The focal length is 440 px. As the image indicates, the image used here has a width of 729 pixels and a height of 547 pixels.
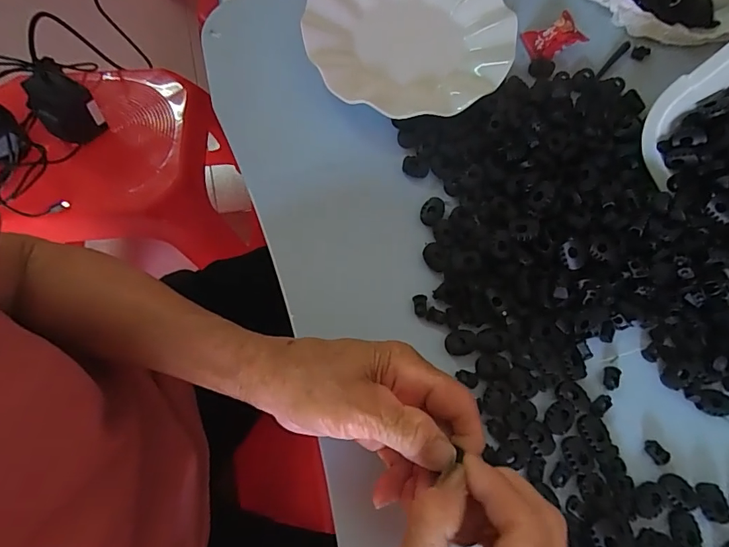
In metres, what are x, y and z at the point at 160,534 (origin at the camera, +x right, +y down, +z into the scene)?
(-0.137, 0.176, 0.332)

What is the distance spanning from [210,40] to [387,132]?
19.4cm

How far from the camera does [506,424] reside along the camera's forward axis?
0.29 m

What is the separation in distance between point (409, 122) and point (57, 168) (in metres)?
0.56

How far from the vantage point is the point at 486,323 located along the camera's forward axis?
30.8 centimetres

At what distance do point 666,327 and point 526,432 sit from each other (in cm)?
13.1

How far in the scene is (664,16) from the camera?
1.222ft

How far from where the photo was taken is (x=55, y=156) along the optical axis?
67.5 centimetres

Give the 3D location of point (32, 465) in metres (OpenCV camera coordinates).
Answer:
(-0.163, 0.094, 0.244)

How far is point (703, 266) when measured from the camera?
0.935ft

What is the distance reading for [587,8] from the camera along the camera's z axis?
0.39m

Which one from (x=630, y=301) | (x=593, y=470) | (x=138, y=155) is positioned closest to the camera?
(x=593, y=470)

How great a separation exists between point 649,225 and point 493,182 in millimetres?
113

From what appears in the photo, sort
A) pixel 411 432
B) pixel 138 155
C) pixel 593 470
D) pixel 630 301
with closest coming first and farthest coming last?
pixel 411 432, pixel 593 470, pixel 630 301, pixel 138 155

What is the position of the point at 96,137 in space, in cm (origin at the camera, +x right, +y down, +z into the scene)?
(-39.3, -20.3, 67.5)

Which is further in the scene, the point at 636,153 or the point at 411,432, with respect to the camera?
the point at 636,153

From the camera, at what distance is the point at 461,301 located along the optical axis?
313 mm

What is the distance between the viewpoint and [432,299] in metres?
0.32

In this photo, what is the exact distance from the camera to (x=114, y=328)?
0.30 m

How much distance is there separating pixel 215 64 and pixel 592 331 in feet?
1.27

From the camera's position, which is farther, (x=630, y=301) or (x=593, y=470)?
(x=630, y=301)

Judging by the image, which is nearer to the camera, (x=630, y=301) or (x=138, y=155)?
(x=630, y=301)

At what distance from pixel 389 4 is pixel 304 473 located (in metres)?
0.48
